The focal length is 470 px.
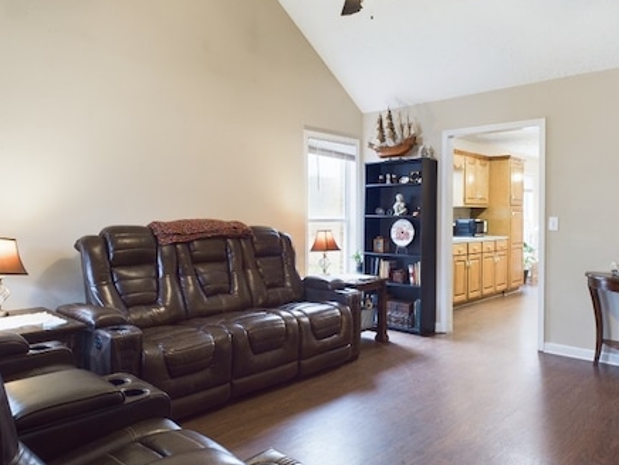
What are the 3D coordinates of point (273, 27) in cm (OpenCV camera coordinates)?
(-37, -210, 473)

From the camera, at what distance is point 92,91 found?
11.6ft

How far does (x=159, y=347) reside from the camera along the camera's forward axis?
115 inches

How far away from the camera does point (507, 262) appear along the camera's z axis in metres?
7.33

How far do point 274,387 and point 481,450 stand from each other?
5.06 ft

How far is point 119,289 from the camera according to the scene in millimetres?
3409

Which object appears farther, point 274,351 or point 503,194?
point 503,194

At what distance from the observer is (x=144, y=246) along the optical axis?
11.8 feet

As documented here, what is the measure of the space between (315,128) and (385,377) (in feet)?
9.03

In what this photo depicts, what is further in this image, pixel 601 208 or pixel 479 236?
pixel 479 236

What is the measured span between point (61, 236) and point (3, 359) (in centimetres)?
139

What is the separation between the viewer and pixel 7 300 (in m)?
3.25

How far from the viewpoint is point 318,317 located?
377cm

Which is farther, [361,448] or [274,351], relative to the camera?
[274,351]

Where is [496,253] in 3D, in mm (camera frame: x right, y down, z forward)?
(2839, 316, 7008)

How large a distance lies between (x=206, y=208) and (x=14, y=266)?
1.69m

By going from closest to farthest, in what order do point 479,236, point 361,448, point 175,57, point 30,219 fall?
point 361,448 < point 30,219 < point 175,57 < point 479,236

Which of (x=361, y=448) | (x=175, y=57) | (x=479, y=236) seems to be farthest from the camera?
(x=479, y=236)

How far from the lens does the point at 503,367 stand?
3.97m

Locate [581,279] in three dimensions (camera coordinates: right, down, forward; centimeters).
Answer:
(246, 42, 415)

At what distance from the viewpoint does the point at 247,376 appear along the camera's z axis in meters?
3.31

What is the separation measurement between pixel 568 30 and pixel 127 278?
4.00 metres

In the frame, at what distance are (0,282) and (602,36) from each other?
4.74m
